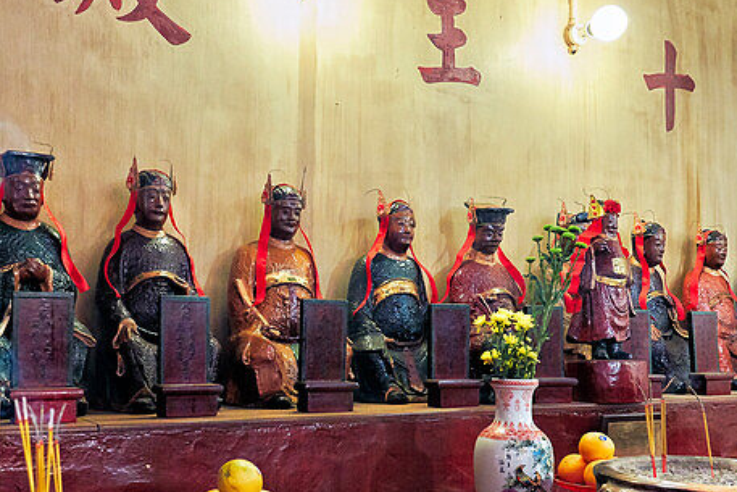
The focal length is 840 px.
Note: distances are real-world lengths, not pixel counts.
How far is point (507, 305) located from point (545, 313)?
3.23 feet

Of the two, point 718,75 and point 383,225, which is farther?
point 718,75

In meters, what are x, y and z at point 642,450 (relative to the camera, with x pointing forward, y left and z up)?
(3.26, -1.02, -0.78)

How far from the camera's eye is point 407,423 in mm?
2774

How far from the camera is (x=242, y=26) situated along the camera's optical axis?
12.0 ft

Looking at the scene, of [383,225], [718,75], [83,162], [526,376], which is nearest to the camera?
[526,376]

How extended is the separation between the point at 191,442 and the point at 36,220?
105cm

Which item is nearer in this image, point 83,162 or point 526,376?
point 526,376

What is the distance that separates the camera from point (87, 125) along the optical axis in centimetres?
321

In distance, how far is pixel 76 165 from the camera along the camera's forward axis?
317cm

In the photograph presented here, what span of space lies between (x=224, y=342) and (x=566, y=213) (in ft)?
6.76

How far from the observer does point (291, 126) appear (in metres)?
3.73

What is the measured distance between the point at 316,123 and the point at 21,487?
2181 mm

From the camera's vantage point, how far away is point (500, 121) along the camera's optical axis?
4365mm

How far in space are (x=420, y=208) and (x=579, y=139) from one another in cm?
110

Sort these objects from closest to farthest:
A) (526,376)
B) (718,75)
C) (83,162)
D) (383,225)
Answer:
(526,376), (83,162), (383,225), (718,75)

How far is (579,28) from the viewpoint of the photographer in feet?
15.2

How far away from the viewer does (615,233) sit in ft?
12.8

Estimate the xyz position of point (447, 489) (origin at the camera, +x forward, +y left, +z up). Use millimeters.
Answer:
(2832, -259, -827)

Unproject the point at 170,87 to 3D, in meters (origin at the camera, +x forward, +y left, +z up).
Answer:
(3.43, 0.82, 0.64)

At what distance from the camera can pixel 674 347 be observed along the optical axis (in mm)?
4456

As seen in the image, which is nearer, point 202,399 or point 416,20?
point 202,399

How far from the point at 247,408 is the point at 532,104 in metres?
2.36
